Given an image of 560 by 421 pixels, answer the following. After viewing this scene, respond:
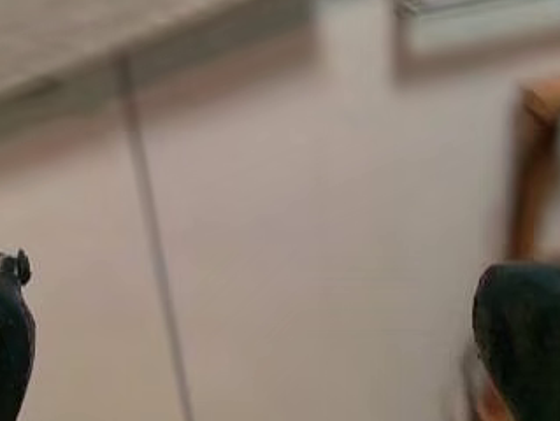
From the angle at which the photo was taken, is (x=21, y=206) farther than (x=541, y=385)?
Yes

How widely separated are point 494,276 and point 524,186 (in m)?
0.517

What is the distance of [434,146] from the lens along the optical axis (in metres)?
0.558

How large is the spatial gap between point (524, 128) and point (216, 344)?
30.2 cm

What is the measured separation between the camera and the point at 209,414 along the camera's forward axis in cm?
66.3

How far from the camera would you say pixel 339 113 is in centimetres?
51.9

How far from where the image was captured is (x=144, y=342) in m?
0.588

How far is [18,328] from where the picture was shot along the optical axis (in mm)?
91

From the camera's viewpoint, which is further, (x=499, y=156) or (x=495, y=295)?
(x=499, y=156)

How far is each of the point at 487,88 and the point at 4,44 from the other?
34.1 cm

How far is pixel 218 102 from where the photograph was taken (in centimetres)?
48.7

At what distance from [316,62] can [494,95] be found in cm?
14.5

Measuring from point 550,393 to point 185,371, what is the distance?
1.821ft

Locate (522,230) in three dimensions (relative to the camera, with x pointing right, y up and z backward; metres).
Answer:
(0.198, -0.017, -0.613)

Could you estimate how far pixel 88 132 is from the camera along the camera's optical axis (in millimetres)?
470

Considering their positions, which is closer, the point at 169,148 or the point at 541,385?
the point at 541,385

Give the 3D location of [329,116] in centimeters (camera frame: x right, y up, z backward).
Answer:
(3.4, 6.7, -51.8)

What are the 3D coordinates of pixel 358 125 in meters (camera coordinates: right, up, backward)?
(0.056, 0.062, -0.529)

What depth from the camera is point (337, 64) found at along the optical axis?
0.497 meters

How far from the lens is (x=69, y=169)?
480 millimetres

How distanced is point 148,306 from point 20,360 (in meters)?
0.484
